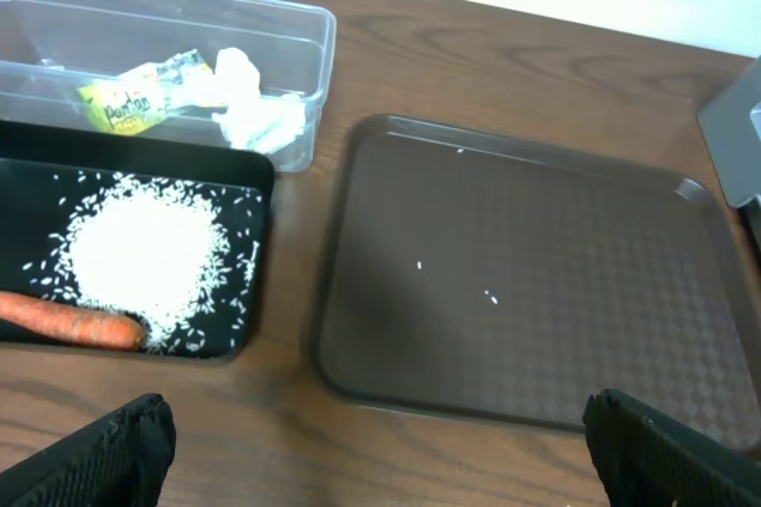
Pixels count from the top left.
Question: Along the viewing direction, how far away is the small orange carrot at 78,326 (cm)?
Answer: roughly 33 cm

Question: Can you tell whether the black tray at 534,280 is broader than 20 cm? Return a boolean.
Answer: true

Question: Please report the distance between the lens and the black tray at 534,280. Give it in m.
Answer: roughly 0.42 m

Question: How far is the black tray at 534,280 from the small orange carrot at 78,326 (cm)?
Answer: roughly 37 cm

